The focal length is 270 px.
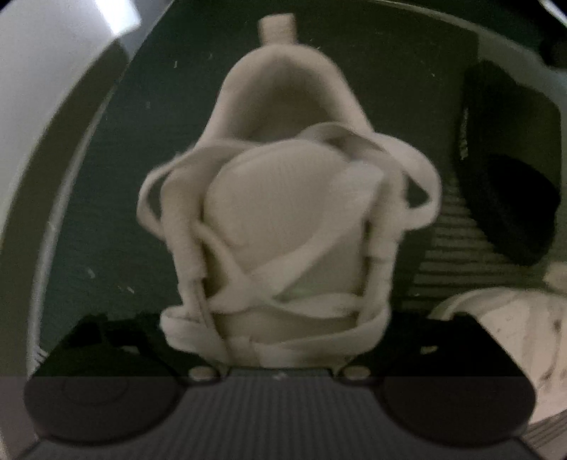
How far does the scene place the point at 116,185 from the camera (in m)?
0.215

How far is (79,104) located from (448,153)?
0.434m

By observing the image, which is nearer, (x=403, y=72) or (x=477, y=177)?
(x=477, y=177)

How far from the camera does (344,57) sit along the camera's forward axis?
256mm

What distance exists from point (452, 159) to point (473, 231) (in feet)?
0.232

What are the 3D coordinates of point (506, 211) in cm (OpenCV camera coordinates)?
(19.3, -2.0, 16.4)

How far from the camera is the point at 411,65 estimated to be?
249 millimetres

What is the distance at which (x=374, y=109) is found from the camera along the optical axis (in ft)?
0.732

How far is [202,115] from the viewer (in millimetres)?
232

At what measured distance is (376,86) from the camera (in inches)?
9.27

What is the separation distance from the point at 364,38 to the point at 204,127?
258 millimetres

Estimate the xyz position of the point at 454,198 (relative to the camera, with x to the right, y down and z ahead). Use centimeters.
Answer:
(14.5, -3.1, 18.6)

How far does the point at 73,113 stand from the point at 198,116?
18.9 centimetres

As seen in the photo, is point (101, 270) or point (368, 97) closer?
point (101, 270)

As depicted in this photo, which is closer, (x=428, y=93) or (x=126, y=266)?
(x=126, y=266)

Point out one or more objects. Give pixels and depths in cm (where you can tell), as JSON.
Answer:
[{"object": "dark mat", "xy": [117, 212], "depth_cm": 20.5}, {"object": "white sneaker", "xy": [283, 212]}]

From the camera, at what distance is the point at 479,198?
0.590 feet

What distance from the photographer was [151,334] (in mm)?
77
